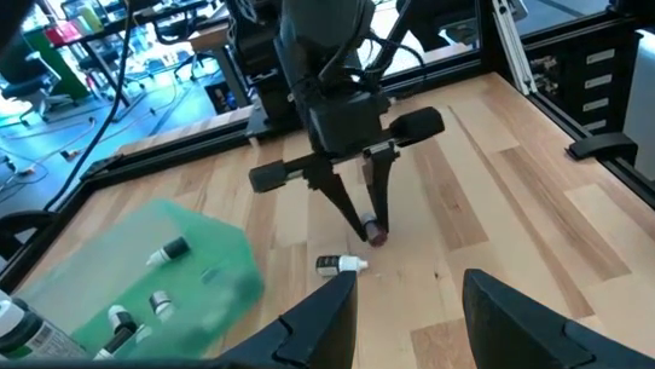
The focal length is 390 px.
the white cap near column 7, row 321 vertical displacement from fingertip boresight, wrist camera - Down 12.0 centimeters
gripper advance to level with the white cap near column 7, row 321 - 15.9 centimeters
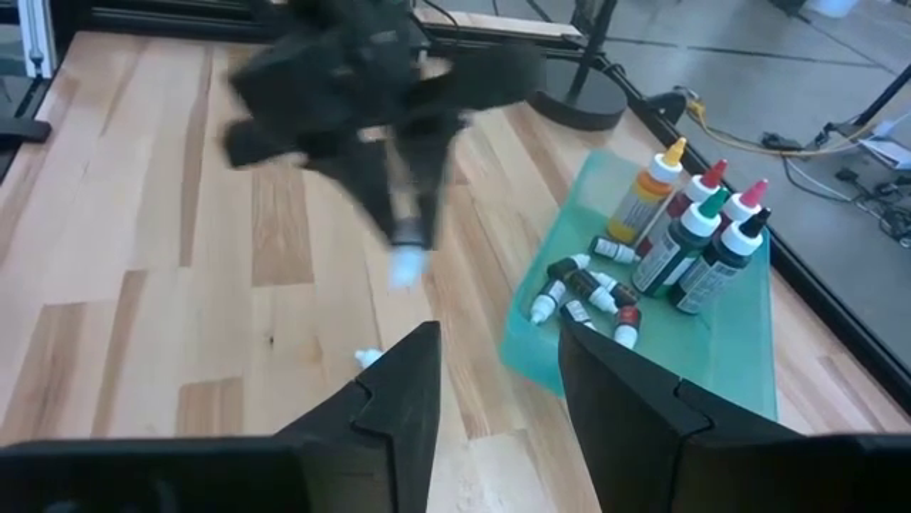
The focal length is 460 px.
gripper advance to level with the white cap near column 738, row 242 - 25.9 centimeters
